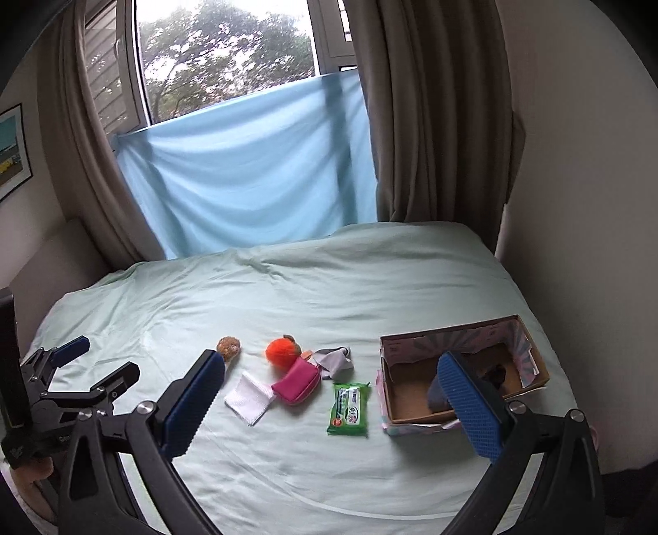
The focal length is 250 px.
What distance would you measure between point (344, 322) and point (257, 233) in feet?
2.531

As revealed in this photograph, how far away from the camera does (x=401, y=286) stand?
695 millimetres

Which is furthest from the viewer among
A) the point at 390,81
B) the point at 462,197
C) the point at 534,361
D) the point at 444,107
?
the point at 462,197

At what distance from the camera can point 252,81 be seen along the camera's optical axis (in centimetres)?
77.8

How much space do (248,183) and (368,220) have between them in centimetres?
58.3

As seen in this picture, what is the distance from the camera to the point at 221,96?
0.804 m

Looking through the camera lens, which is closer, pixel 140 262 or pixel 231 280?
pixel 231 280

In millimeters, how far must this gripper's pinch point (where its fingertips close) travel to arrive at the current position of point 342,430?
386

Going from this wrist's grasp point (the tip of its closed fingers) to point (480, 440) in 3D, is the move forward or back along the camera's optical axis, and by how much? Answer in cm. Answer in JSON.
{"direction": "back", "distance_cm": 6.3}

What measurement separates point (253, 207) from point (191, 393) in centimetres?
115.0

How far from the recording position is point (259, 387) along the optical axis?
0.506 metres

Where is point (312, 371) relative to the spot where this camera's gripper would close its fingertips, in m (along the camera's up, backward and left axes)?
(-0.152, -0.382, 0.036)

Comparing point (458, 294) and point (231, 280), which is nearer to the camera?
point (458, 294)

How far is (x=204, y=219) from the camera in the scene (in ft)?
3.773

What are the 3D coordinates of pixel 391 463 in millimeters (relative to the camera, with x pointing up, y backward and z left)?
(-331, -363, -113)

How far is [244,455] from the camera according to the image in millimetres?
404

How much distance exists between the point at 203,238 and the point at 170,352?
76.1 centimetres

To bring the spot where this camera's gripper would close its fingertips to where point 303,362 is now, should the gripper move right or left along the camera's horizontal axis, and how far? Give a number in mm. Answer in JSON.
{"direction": "left", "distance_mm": 56}

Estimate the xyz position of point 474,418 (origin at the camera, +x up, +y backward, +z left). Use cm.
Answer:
(-5.2, -7.4, -5.5)

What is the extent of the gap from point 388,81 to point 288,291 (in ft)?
2.425

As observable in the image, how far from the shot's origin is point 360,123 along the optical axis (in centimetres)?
87.7

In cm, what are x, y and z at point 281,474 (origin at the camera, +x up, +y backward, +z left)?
(-36.5, -37.2, 9.0)

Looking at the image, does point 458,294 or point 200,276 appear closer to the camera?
point 458,294

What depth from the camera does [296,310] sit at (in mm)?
699

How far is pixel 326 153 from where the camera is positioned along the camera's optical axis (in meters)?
0.964

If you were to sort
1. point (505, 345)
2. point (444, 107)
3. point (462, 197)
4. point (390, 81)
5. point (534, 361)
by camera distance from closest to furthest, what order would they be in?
point (534, 361)
point (505, 345)
point (390, 81)
point (444, 107)
point (462, 197)

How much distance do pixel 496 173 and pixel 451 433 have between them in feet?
2.960
